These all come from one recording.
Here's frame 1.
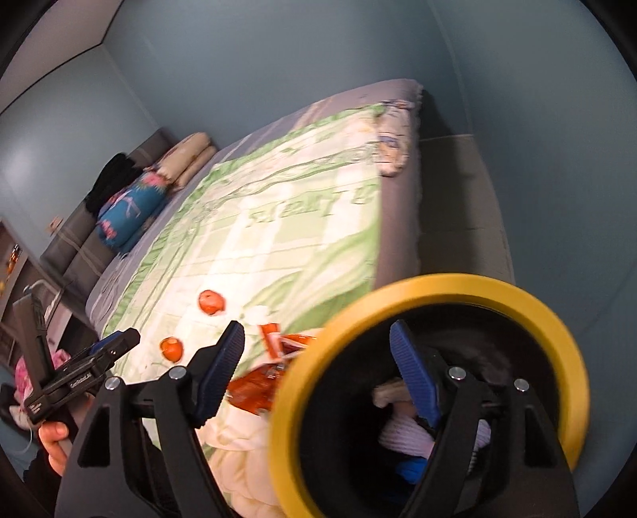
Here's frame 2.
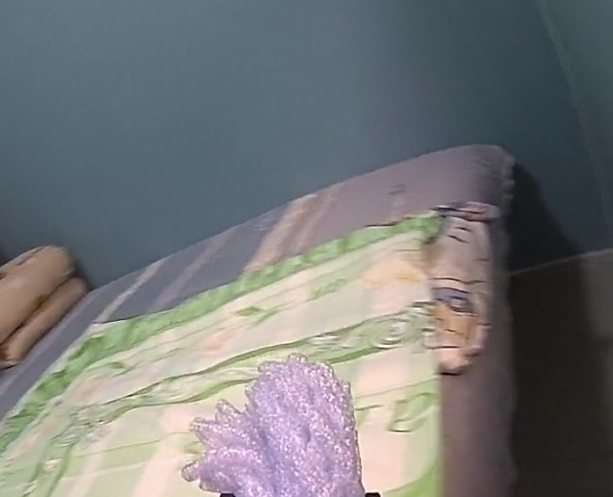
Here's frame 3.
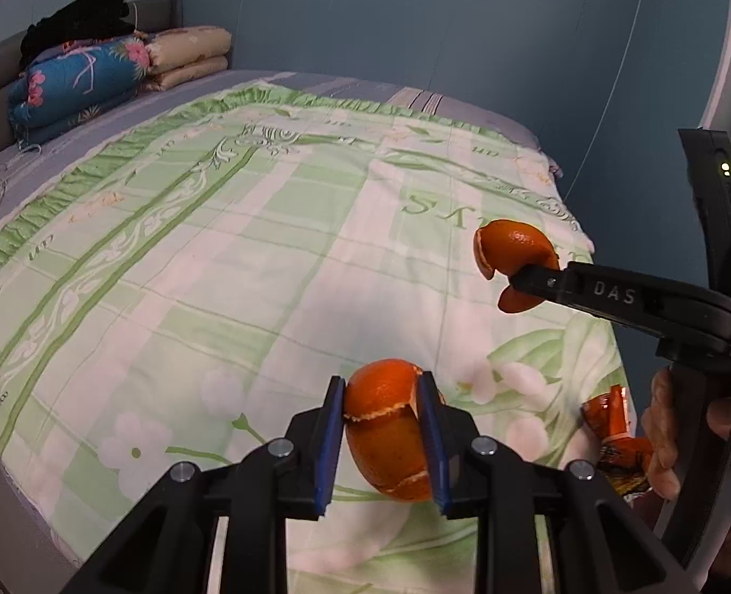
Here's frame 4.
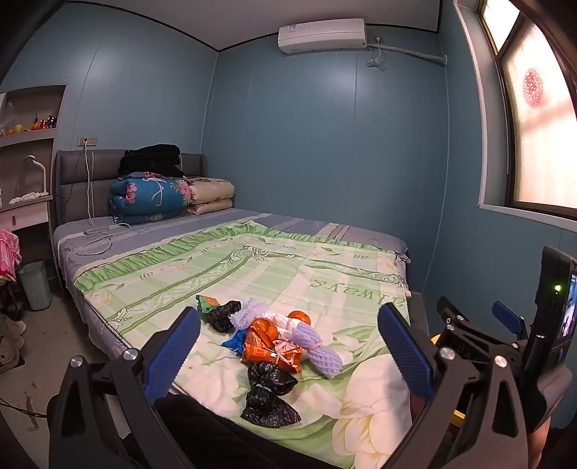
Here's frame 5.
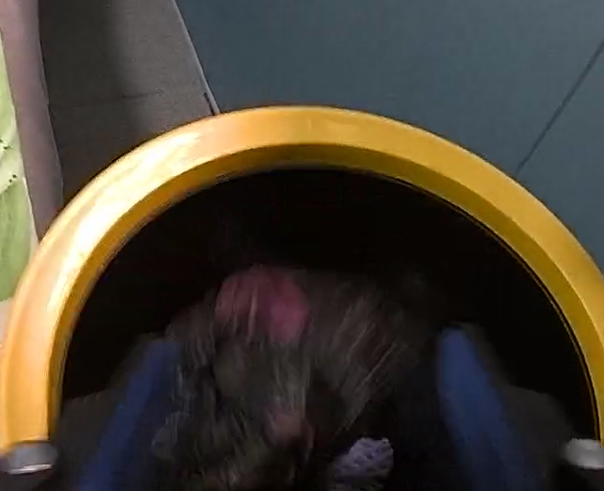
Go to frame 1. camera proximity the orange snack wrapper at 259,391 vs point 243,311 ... The orange snack wrapper at 259,391
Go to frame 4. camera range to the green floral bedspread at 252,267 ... 872 millimetres
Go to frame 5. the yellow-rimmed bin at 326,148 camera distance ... 275 millimetres
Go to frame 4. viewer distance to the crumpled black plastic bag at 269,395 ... 293 millimetres
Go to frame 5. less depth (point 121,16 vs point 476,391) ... Point 476,391
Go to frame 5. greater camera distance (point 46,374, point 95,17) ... Point 95,17
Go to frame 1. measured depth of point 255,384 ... 243 millimetres
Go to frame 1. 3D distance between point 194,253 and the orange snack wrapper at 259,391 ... 582 millimetres
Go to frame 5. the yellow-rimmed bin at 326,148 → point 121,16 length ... 1031 millimetres
